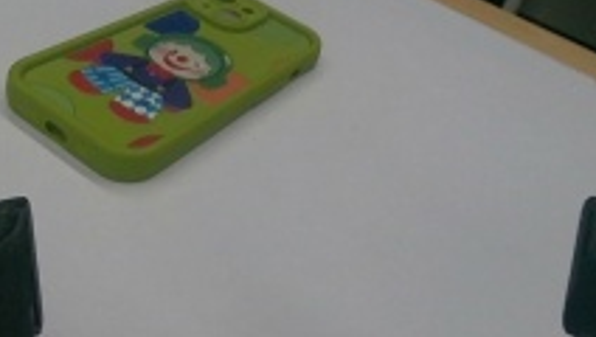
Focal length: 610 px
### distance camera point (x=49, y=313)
Approx. 17.4 centimeters

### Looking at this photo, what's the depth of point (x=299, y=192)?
Approx. 24.6 centimeters

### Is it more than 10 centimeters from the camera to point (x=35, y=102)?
Yes

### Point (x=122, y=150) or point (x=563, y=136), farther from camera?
Point (x=563, y=136)

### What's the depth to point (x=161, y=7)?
Approx. 30.1 centimeters

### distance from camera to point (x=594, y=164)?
Approx. 32.5 centimeters

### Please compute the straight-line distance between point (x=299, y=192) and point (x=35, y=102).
Approx. 10.8 centimeters

